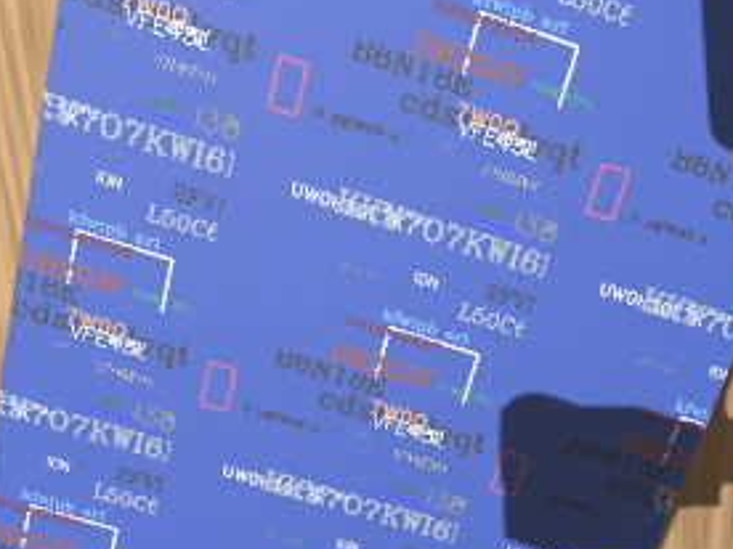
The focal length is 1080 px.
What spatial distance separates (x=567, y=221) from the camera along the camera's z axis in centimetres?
17.3

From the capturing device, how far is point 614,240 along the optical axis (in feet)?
0.56

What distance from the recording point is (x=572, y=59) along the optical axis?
0.547 ft

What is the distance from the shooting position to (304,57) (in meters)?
0.17

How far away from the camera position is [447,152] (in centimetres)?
17.3

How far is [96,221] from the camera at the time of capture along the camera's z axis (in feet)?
0.61
